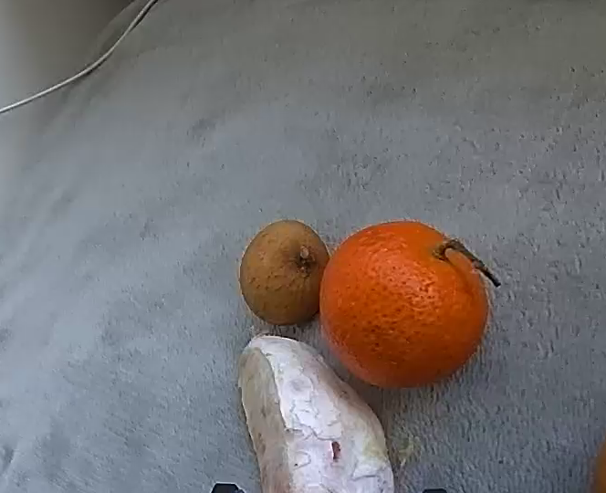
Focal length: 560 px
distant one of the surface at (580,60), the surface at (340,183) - the surface at (340,183)
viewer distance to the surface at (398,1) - 7.5 inches
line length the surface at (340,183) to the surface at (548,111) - 2.5 inches
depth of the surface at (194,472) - 6.1 inches
